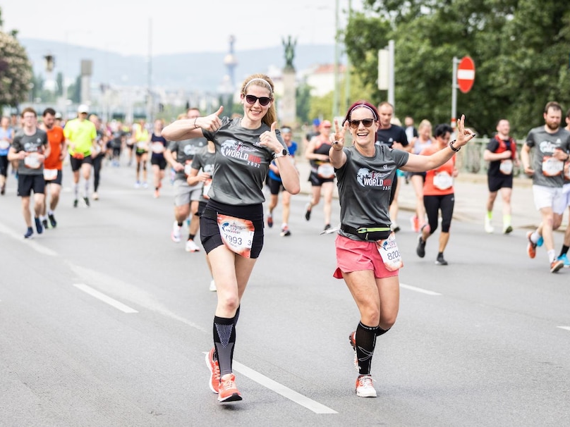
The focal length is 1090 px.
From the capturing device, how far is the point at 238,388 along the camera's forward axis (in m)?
6.87

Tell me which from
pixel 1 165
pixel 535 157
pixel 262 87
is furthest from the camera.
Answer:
pixel 1 165

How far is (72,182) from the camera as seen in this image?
31566mm

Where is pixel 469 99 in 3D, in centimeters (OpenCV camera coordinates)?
(732, -452, 4317)

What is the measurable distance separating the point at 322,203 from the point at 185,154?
10485 mm

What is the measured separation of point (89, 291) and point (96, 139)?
1266 cm

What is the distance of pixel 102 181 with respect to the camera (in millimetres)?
32927

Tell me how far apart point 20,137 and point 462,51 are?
99.8 feet

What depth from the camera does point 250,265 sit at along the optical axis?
671cm

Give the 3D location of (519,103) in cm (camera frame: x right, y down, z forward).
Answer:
(799, -376, 3708)

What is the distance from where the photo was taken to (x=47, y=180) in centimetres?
1691

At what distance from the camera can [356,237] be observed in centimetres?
674

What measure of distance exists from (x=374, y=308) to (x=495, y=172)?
11.7 meters

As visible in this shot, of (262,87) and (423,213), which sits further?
(423,213)

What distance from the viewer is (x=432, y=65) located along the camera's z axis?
42261 millimetres

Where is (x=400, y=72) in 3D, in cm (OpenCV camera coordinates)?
(461, -566, 4351)

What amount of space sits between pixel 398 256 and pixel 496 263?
24.4ft

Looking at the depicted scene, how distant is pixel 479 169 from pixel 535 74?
12.6ft

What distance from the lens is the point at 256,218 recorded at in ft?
21.7

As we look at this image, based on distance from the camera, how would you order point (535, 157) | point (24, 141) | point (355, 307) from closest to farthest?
1. point (355, 307)
2. point (535, 157)
3. point (24, 141)

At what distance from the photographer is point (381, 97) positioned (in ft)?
164

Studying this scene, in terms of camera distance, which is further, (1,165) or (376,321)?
(1,165)

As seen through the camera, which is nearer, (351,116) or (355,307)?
(351,116)
